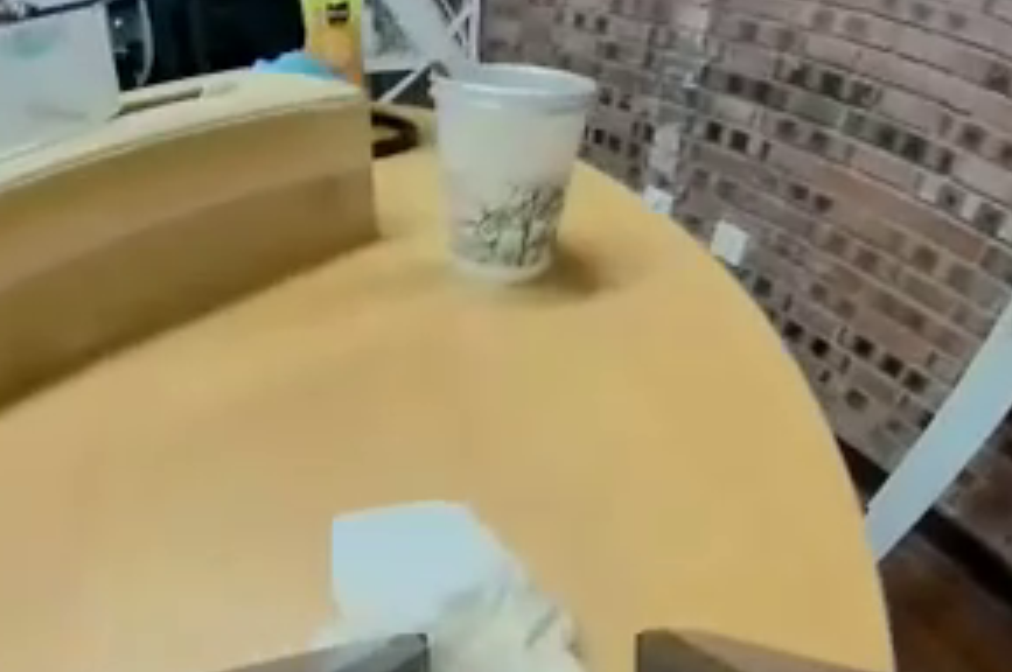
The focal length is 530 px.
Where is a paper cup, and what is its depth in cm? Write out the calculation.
Location: (509, 169)
Endpoints: (442, 171), (572, 171)
Size in the image = 572 − 442 = 130 px
True size ≈ 5.9 cm
Depth = focal length × true size ÷ size in the image = 530 × 5.9 ÷ 130 = 24.1 cm
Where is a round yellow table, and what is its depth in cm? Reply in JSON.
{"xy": [260, 456], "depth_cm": 17.1}
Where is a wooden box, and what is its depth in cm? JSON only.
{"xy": [120, 239], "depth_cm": 19.2}
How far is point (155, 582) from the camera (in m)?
0.130
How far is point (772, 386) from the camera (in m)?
0.220
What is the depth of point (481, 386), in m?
0.207
